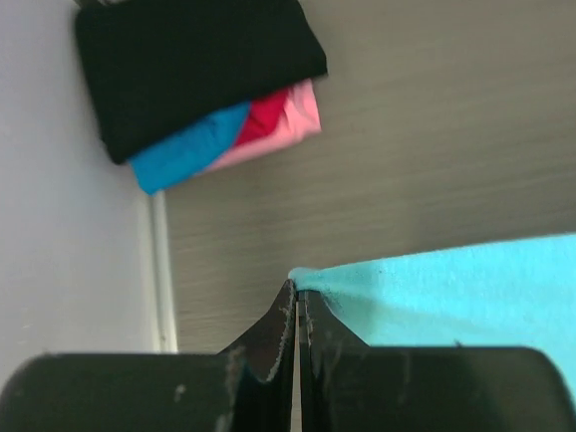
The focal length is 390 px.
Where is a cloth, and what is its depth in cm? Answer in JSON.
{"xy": [166, 163], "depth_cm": 49.1}
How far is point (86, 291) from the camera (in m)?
0.430
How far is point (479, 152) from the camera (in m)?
0.497
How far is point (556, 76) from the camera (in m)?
0.498
